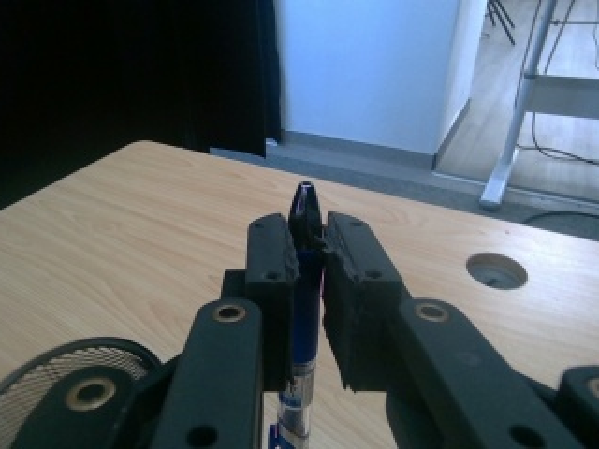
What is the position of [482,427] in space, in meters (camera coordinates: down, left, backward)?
(0.024, -0.021, -0.049)

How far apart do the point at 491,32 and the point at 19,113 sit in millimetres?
4069

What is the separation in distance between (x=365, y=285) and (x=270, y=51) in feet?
6.344

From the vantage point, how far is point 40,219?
18.53 inches

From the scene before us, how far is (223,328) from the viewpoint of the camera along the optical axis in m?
0.065

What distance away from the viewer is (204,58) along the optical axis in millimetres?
1458

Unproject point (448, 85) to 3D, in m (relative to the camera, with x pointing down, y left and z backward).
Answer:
(-0.570, -0.604, -1.702)

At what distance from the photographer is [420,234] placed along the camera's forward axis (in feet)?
1.403

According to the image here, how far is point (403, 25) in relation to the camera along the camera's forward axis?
62.60 inches

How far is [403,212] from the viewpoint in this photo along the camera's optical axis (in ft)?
1.520

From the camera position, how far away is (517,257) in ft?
1.295

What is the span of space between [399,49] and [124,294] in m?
1.592

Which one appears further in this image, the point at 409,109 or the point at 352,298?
the point at 409,109

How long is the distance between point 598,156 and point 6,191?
2327 millimetres

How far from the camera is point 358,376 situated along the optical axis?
0.080 metres

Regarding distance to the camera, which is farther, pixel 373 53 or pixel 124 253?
pixel 373 53

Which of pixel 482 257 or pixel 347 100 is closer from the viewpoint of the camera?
pixel 482 257

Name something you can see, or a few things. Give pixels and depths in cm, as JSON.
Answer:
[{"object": "pen", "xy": [304, 309], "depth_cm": 9.7}]
